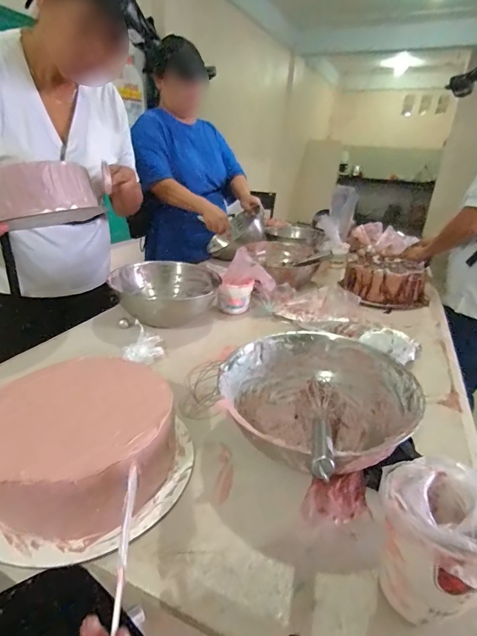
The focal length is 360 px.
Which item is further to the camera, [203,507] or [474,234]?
[474,234]

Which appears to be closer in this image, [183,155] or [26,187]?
[26,187]

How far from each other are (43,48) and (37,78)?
7.4cm

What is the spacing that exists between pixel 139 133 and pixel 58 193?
2.516ft

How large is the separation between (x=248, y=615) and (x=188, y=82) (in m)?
1.432

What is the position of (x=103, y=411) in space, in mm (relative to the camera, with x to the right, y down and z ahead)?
(-145, 100, 380)

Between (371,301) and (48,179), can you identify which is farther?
(371,301)

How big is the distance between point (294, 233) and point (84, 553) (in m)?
1.276

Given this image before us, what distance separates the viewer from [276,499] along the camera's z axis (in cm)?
39.0

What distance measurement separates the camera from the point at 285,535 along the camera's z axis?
1.161 feet

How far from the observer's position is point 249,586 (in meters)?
0.312

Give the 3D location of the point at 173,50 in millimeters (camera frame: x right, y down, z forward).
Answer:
(-215, -887, 1195)

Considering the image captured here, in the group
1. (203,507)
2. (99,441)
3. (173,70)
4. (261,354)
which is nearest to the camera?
(99,441)

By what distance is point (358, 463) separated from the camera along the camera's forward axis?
0.354 m

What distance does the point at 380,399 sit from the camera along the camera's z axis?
0.488 metres

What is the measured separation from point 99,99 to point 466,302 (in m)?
1.091

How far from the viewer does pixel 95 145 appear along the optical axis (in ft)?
2.806

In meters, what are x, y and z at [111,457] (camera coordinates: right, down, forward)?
(-0.119, 0.130, 0.329)

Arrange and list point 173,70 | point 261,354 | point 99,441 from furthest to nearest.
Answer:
point 173,70 → point 261,354 → point 99,441

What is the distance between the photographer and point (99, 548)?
328 mm

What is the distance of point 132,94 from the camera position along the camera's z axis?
2.415 metres

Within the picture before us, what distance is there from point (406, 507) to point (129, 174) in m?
0.763

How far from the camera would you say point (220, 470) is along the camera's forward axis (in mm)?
425
